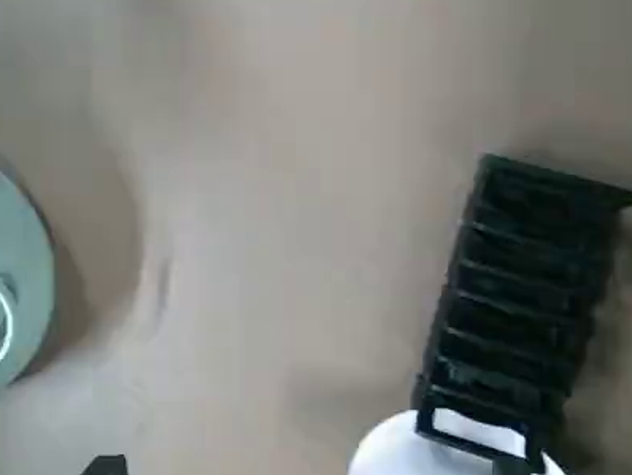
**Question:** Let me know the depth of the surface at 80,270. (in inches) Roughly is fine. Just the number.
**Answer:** 24

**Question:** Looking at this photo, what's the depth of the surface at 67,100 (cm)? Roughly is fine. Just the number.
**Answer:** 61

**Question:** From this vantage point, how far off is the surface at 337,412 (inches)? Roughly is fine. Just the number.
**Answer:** 22

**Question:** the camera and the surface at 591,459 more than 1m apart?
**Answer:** no

